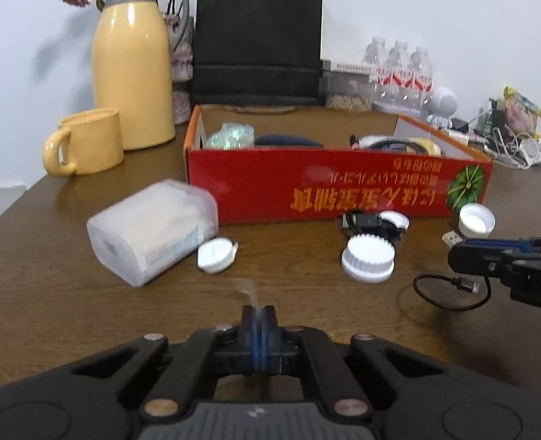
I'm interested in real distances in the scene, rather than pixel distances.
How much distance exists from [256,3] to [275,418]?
2.201ft

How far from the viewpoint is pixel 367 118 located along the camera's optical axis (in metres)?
0.480

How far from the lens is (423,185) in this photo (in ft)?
0.955

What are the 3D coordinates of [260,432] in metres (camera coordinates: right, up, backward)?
(-0.001, -0.039, -0.050)

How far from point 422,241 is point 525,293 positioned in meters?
0.147

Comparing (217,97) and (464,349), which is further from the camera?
(217,97)

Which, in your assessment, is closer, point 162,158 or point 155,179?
point 155,179

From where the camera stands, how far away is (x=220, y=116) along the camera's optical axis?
443 mm

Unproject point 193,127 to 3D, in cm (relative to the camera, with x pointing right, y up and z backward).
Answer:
(-7.4, 9.1, -30.1)

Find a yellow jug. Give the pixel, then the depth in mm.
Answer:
(133,68), 425 mm

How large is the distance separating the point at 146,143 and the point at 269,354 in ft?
1.532

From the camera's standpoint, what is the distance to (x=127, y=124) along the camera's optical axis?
1.489 feet

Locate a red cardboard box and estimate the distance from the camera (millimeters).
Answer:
(339, 189), 278 millimeters

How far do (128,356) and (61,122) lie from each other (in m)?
0.428

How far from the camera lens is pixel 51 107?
2.185 ft

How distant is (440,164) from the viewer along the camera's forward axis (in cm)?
28.2

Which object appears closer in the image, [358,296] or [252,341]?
[252,341]

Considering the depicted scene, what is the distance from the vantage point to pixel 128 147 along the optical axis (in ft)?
1.548

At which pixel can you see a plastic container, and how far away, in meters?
(152, 228), 0.203 meters

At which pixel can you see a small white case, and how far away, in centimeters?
[216, 254], 22.1 centimeters

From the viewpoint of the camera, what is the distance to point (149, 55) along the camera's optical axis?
1.419ft
